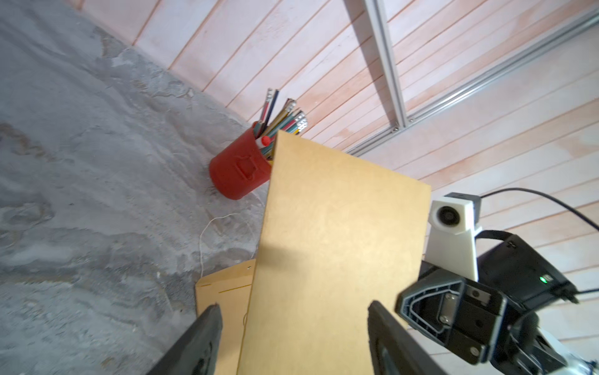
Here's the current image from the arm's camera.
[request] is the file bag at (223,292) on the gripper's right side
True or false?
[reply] False.
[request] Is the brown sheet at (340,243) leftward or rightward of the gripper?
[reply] Right.
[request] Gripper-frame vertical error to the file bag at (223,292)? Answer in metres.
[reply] Down: 0.172 metres.
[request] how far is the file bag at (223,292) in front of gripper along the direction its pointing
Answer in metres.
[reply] 0.149 metres.
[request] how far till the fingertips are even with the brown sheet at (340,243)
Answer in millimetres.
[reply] 58 millimetres.
